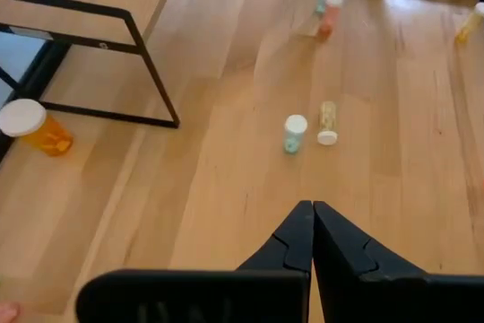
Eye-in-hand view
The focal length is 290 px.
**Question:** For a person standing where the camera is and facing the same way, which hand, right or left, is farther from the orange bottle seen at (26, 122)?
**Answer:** right

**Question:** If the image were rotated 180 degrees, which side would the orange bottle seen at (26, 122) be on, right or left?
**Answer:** right

